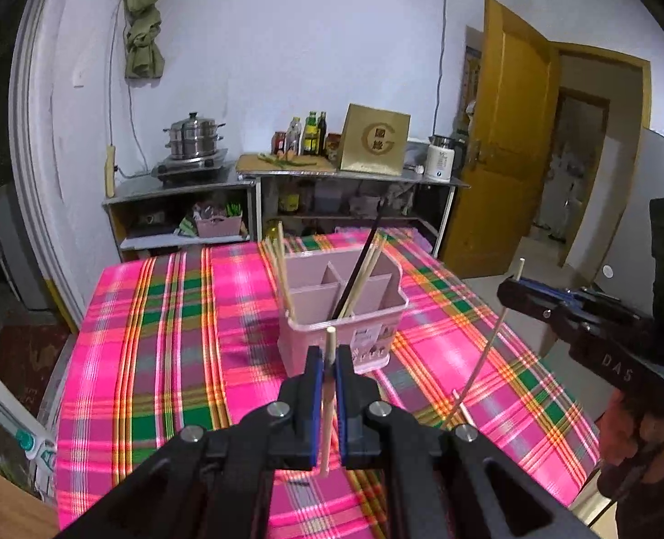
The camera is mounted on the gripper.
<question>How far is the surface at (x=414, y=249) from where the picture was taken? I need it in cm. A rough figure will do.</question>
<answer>Roughly 69 centimetres</answer>
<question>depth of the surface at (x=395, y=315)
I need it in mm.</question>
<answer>Roughly 325 millimetres</answer>
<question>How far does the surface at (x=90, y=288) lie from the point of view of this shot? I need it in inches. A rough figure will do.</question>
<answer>Roughly 34 inches</answer>
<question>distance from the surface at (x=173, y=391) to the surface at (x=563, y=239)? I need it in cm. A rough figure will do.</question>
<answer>Roughly 471 centimetres</answer>
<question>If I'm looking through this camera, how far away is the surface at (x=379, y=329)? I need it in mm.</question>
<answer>Roughly 330 millimetres</answer>
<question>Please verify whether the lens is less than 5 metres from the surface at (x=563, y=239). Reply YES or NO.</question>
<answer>YES</answer>
